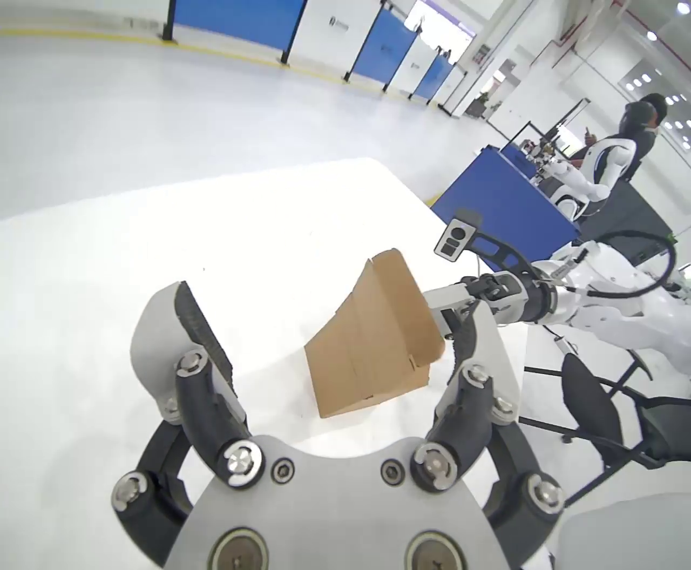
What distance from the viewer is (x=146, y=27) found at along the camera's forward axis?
1.866 metres

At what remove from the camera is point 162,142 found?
1.325 meters

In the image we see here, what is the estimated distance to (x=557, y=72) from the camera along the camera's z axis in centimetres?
501.8

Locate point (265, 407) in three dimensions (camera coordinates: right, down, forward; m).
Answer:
(-0.067, 0.109, 0.242)

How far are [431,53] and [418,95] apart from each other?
0.893 meters

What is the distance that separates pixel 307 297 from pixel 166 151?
4.860 feet

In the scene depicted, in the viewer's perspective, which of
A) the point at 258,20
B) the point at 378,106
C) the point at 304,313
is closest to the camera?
the point at 304,313

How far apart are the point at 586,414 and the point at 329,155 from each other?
91.52 inches

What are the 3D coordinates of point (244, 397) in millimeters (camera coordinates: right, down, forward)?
(-85, 98, 237)

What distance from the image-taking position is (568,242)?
1186 mm

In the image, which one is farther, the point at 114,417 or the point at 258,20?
the point at 258,20

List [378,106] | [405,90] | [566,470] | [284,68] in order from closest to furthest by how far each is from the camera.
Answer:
[566,470] → [284,68] → [378,106] → [405,90]

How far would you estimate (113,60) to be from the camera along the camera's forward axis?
59.04 inches

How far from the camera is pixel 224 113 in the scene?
1749mm

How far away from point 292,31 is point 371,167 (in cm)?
330.7

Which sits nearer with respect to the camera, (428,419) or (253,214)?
(428,419)

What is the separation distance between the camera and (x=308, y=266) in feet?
1.215

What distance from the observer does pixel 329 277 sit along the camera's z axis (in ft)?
1.241

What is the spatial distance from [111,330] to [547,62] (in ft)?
27.957

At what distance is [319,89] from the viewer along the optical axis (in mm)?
2993

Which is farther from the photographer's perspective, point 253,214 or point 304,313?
point 253,214

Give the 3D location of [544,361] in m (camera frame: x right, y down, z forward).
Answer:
(1.654, 0.552, 1.982)

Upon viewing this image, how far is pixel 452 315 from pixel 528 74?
822.7cm
